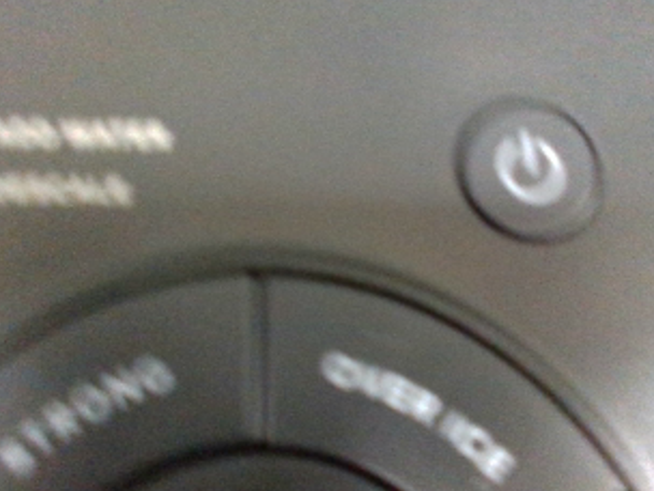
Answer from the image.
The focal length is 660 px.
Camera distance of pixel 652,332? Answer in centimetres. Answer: 5.4 centimetres
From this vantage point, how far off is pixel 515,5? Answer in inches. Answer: 2.4 inches
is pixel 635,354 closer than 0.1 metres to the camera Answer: yes
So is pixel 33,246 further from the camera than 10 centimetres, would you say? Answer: no
